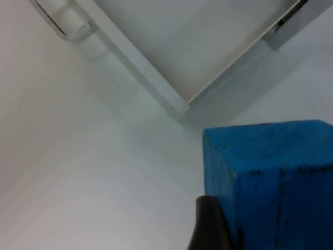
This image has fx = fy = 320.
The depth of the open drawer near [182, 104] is 14 in.
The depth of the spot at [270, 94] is 14 in.
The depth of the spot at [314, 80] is 15 in.
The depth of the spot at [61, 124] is 13 in.
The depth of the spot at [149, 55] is 14 in.
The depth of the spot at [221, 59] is 14 in.
